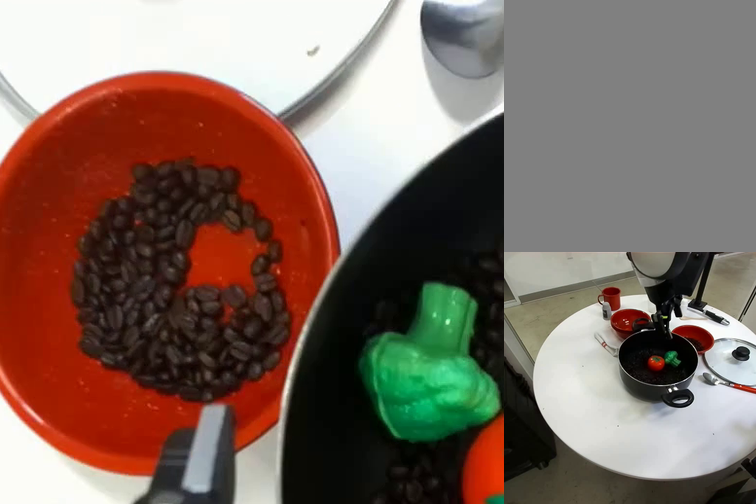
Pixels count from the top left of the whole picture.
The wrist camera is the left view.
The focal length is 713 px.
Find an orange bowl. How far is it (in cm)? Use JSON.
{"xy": [20, 253], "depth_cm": 32.6}
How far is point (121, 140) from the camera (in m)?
0.32
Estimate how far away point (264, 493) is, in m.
0.34
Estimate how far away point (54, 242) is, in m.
0.34
